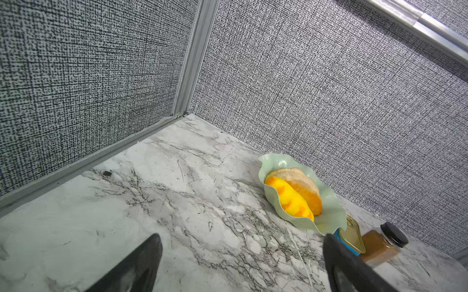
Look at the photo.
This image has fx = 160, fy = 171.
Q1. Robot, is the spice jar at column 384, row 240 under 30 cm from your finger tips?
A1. nope

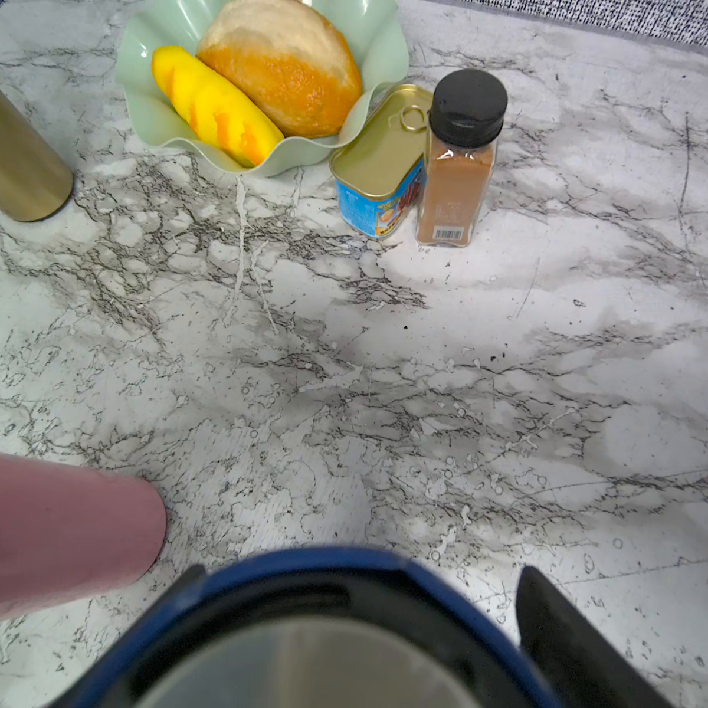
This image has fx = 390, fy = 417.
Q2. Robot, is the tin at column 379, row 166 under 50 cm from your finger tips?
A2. yep

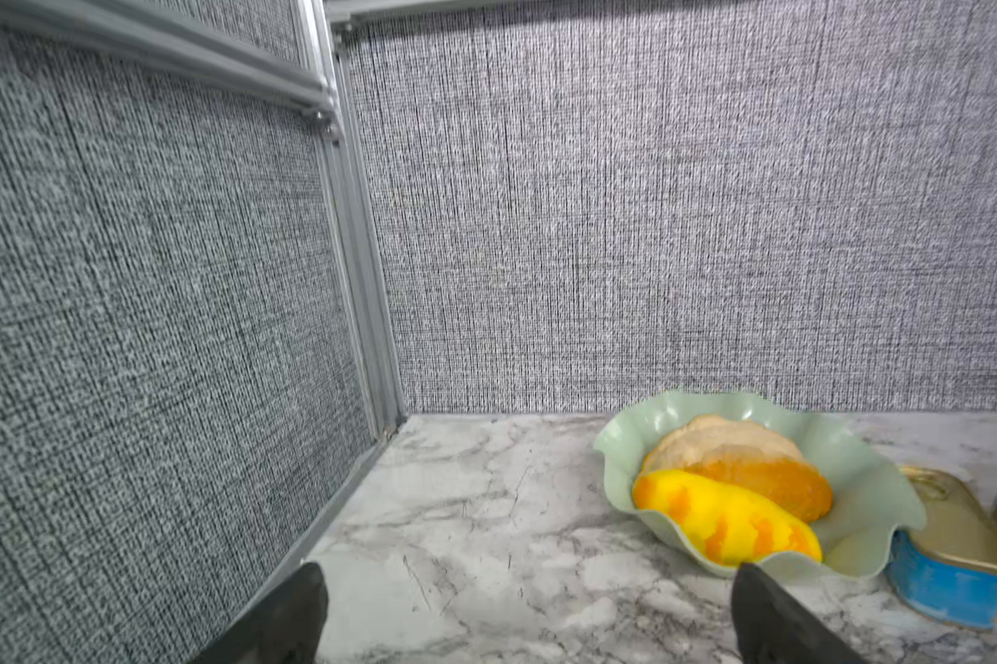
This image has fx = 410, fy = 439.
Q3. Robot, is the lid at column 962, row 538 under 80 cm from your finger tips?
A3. yep

